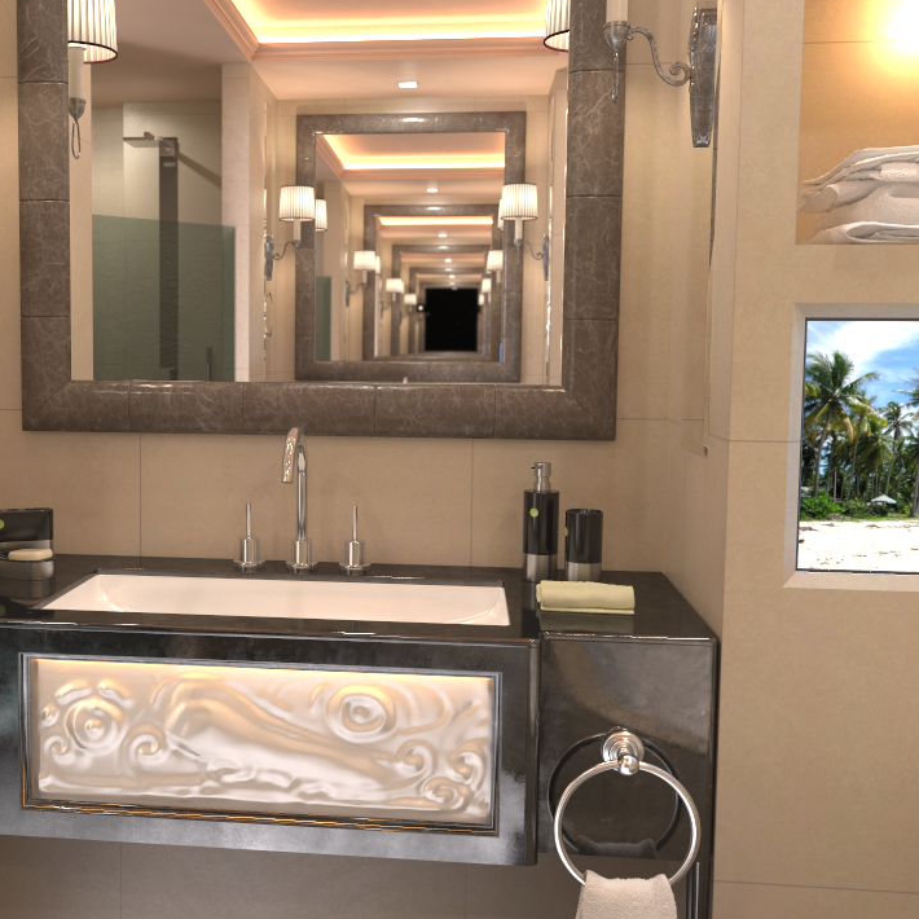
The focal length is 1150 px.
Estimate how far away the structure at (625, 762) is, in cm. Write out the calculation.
Edges: (615, 729), (673, 887)
Physical size ~ 24.0 cm
Apparent size = sqrt((673 - 615)**2 + (887 - 729)**2) = 168 px
Depth = focal length * physical size / apparent size = 1150 * 24.0 / 168 = 164.3 cm
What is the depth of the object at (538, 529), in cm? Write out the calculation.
Edges: (539, 462), (538, 582)
Physical size ~ 21.2 cm
Apparent size = sqrt((539 - 538)**2 + (582 - 462)**2) = 120 px
Depth = focal length * physical size / apparent size = 1150 * 21.2 / 120 = 203.2 cm
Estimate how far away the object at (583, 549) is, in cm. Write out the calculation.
Edges: (584, 508), (582, 581)
Physical size ~ 12.5 cm
Apparent size = sqrt((584 - 582)**2 + (581 - 508)**2) = 73 px
Depth = focal length * physical size / apparent size = 1150 * 12.5 / 73 = 196.9 cm
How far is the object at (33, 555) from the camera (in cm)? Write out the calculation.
Edges: (7, 555), (53, 555)
Physical size ~ 8.2 cm
Apparent size = 53 - 7 = 46 px
Depth = focal length * physical size / apparent size = 1150 * 8.2 / 46 = 205.0 cm
